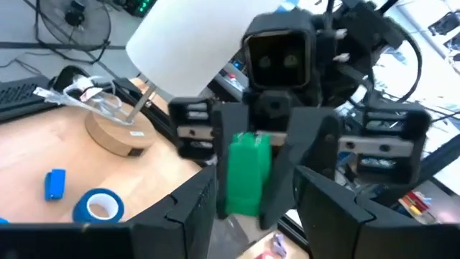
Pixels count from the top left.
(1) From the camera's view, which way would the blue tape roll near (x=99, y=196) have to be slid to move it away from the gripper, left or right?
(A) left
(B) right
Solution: A
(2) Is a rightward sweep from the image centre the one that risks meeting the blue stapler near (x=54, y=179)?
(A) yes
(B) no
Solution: B
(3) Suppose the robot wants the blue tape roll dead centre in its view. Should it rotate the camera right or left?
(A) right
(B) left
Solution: B
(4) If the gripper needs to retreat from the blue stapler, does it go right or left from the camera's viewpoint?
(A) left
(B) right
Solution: B
